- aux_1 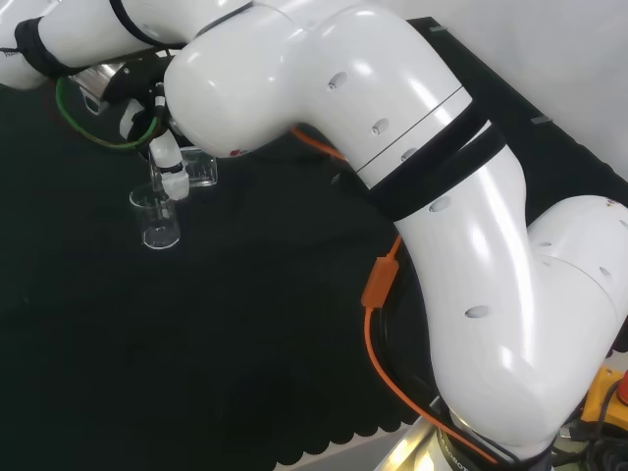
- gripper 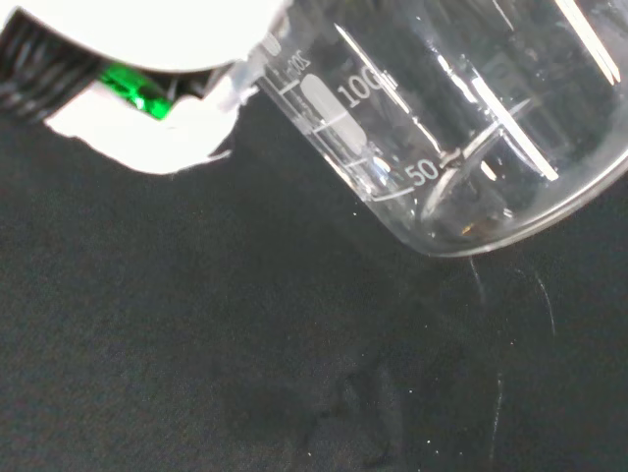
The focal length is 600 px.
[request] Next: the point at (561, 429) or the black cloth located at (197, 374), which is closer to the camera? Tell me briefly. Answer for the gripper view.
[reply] It looks like the black cloth located at (197, 374) is nearer.
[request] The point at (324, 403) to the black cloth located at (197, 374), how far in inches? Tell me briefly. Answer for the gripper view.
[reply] Looks like 2.2 in.
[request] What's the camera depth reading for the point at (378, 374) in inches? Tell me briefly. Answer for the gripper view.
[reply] Around 10.4 in.
